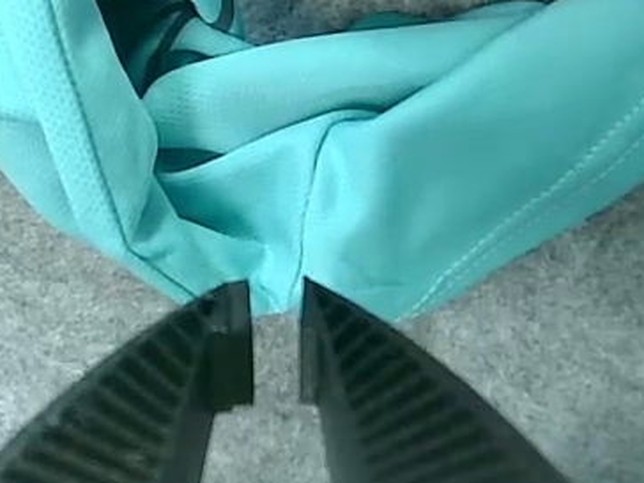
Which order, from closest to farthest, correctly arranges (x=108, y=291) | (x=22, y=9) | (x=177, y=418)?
(x=177, y=418)
(x=22, y=9)
(x=108, y=291)

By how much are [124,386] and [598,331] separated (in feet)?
0.48

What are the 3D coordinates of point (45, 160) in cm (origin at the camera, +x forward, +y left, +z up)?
(17.2, 6.1, 1.8)

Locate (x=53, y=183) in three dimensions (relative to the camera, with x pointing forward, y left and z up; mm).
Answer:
(178, 60, 13)

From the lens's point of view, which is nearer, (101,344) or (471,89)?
(471,89)

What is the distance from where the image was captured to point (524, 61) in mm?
170

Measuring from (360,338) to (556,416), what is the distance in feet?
0.41

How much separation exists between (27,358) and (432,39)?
0.15 metres

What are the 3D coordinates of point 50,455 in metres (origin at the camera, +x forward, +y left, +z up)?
(0.093, 0.031, -0.024)

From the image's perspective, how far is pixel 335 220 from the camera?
0.585ft

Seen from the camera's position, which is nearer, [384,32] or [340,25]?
[384,32]

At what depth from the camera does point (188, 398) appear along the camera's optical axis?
0.341 ft

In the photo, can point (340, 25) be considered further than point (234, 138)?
Yes

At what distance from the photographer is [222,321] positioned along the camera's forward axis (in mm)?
123

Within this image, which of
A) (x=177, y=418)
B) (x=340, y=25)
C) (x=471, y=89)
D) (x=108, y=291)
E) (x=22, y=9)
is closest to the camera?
(x=177, y=418)

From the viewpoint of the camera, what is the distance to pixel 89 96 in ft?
0.48

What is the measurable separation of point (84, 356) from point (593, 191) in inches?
5.83

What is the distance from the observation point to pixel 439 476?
0.284ft

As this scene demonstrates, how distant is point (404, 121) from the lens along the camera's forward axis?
0.557 feet

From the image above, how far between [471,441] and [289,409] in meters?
0.15

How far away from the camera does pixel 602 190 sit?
0.617 ft

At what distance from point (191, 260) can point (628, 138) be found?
10.2cm

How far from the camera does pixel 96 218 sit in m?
0.16
